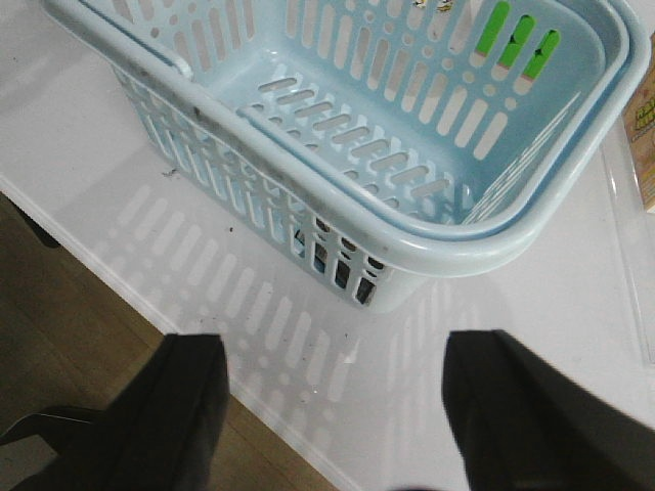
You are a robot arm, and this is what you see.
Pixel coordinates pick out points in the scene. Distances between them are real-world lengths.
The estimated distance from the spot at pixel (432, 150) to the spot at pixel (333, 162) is 9.0 cm.
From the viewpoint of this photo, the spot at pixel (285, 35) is 47.7 cm away.
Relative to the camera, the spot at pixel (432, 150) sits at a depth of 45.1 cm.
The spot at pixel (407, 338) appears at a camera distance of 38.4 cm.
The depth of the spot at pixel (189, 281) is 38.8 cm.
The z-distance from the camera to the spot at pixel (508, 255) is 22.0 cm.
